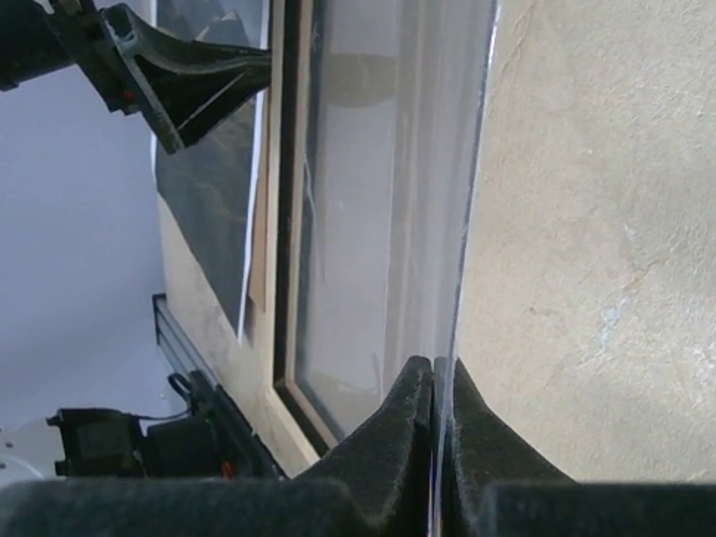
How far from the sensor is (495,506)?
0.106 ft

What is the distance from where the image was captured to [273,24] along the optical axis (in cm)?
38.3

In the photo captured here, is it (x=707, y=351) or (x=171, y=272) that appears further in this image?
(x=171, y=272)

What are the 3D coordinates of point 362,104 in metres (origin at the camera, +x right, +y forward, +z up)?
(0.003, 0.333, 0.083)

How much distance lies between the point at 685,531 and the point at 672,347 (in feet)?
0.524

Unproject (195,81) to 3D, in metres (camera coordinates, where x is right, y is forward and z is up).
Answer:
(-0.079, 0.334, 0.092)

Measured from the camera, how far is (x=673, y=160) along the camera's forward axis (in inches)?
6.51

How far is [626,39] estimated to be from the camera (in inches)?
6.90

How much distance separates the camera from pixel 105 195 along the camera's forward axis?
0.791 m

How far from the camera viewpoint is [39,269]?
0.784 metres

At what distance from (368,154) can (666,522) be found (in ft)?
1.035

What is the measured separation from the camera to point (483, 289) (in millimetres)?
247

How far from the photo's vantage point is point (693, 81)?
0.158m

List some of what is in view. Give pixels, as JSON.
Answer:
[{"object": "clear pane", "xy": [471, 130]}]

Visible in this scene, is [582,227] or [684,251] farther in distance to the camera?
[582,227]

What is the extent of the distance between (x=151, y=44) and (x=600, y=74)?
7.85 inches

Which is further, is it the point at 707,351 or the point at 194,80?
the point at 194,80

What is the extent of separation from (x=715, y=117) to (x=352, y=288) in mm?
247
